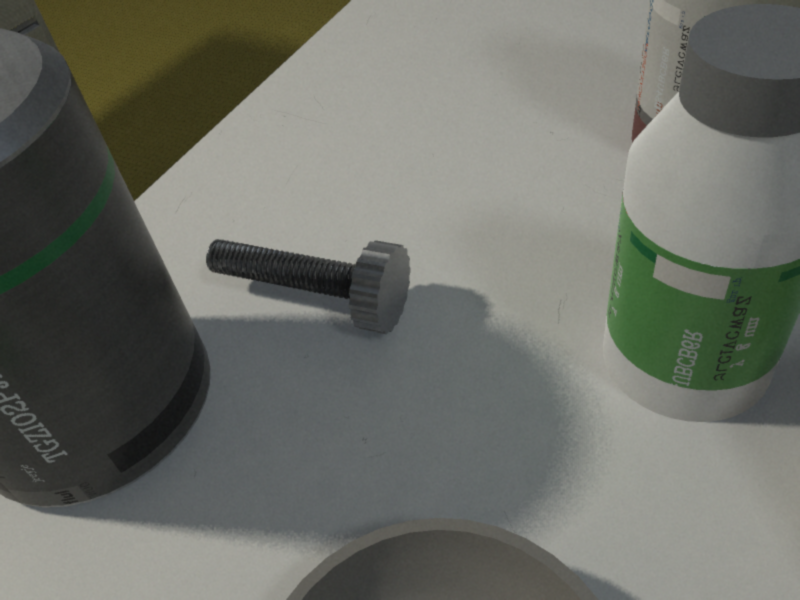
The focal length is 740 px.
How far would I have to move to get from the bottle at pixel column 712, row 224 to the bolt at pixel column 367, row 284 in a straight line?
Answer:
about 4.0 inches
Quick one: depth of the bolt at pixel column 367, row 284?
Answer:
about 8.8 inches
At what distance from the camera does the bottle at pixel column 712, row 224 appear?
Answer:
about 6.2 inches
Which has the larger distance to the camera, pixel column 593, row 57 or pixel column 714, row 522?
Answer:
pixel column 593, row 57
depth check: pixel column 393, row 121 vs pixel column 57, row 451, which is farther
Answer:
pixel column 393, row 121
Give me the depth of pixel column 478, row 558.
Answer:
about 6.8 inches
